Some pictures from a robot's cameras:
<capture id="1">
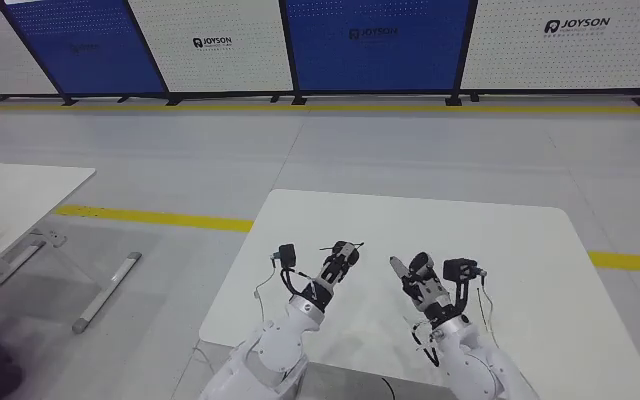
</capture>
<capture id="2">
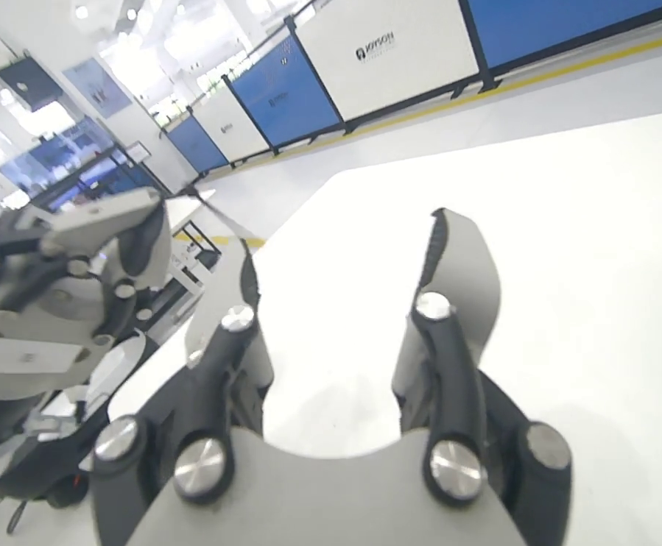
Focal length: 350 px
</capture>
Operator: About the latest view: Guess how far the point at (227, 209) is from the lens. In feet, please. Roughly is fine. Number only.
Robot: 10
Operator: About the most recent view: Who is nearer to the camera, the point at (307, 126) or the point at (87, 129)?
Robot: point at (307, 126)
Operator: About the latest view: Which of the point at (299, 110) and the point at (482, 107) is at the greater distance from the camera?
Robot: point at (299, 110)
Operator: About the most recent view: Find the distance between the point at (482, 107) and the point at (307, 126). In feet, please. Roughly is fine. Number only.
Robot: 6
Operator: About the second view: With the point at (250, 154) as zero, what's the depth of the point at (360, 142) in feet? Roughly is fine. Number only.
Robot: -4
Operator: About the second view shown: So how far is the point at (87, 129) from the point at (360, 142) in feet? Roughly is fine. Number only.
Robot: 11
